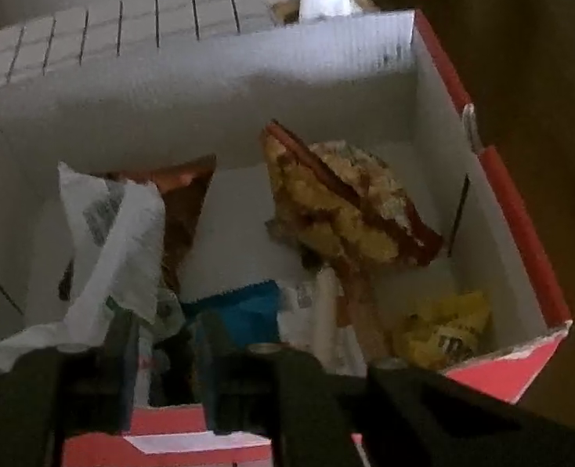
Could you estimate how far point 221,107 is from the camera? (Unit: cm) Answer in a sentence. In camera coordinates, point 221,107 has a depth of 35.5 centimetres.
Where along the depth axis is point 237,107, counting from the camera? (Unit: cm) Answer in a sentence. Point 237,107 has a depth from the camera of 35.7 centimetres.
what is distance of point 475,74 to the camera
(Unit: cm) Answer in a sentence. The distance from the camera to point 475,74 is 157.7 centimetres.
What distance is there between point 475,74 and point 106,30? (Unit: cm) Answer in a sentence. The straight-line distance between point 475,74 and point 106,30 is 129.8 centimetres.
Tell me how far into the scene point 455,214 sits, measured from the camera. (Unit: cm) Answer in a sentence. In camera coordinates, point 455,214 has a depth of 31.1 centimetres.
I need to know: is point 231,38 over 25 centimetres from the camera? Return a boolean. True
